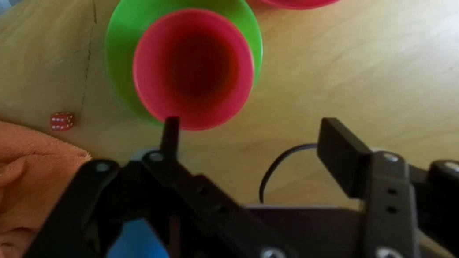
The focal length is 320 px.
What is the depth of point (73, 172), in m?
0.283
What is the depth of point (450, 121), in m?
0.272
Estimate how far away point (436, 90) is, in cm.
27.0
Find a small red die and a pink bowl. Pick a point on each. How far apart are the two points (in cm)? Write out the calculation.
Small red die: at (61, 118), depth: about 29.6 cm
Pink bowl: at (193, 60), depth: about 28.6 cm
Difference in the image plane: about 13.1 cm
Depth difference = 29.6 - 28.6 = 1.0 cm
Straight-line distance = sqrt(difference in the image plane^2 + depth difference^2) = sqrt(13.1^2 + 1.0^2) = 13.1 cm
